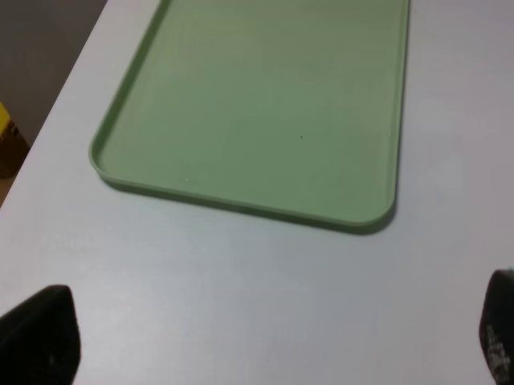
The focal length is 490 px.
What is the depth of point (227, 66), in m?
0.47
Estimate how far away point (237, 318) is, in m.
0.34
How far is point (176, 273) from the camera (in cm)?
35.7
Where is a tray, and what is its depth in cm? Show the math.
Position in the image: (254, 106)
Opposite edges: (116, 95), (401, 115)
Size in pixels = sqrt((401 - 116)^2 + (115 - 95)^2) = 286 px
Actual size ≈ 25.6 cm
Depth = focal length * actual size / size in pixels = 490 * 25.6 / 286 = 43.9 cm
